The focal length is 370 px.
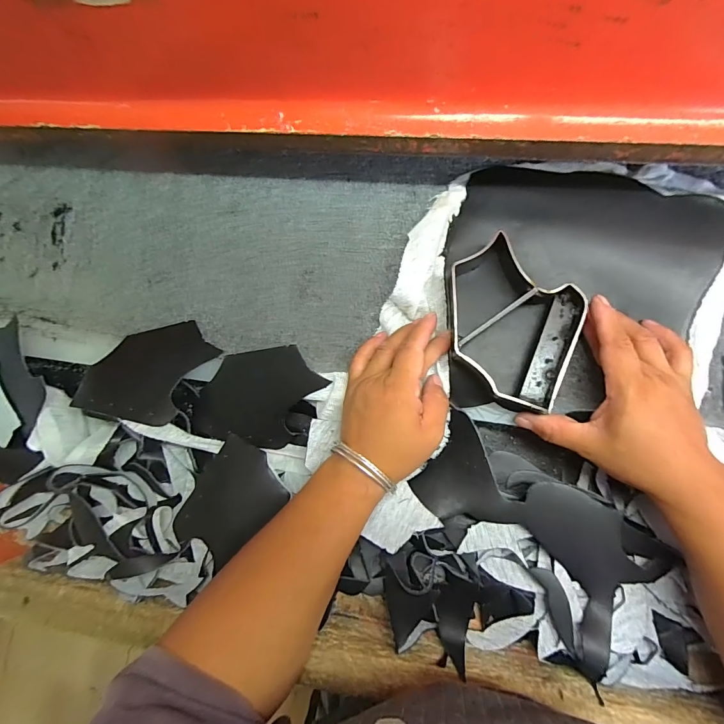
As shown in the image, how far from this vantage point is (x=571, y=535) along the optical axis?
0.312m

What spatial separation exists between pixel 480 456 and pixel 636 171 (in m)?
0.292

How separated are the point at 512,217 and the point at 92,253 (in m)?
0.436

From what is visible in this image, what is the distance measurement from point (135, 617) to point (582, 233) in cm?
51.9

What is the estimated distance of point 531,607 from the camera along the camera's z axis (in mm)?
310

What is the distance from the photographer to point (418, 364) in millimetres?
295

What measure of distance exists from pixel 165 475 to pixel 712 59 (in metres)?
0.539

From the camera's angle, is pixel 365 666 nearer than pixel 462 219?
Yes

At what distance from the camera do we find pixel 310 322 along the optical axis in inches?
14.27

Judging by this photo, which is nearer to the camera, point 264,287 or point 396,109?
point 396,109

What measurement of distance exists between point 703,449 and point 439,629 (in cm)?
25.1

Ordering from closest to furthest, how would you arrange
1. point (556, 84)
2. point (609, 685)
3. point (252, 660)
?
point (252, 660) < point (556, 84) < point (609, 685)

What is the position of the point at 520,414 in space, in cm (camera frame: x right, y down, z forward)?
(13.5, 4.5, 31.7)

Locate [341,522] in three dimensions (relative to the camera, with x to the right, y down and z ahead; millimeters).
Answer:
(-16, 121, 278)

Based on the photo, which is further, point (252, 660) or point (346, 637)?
point (346, 637)

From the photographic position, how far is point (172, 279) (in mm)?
388

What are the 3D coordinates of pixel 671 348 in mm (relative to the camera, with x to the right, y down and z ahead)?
(243, -11, 291)

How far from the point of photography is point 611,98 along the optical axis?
0.268m

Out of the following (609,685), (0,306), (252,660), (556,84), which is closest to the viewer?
(252,660)

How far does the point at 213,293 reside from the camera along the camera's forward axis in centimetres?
38.1

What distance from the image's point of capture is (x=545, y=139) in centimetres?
28.5

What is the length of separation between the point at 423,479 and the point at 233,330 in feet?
0.776

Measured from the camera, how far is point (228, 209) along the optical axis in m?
0.389
